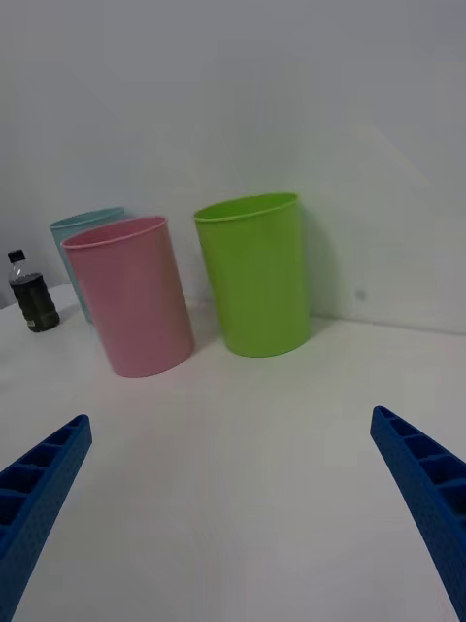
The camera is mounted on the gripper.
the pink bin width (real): 5.5 inches
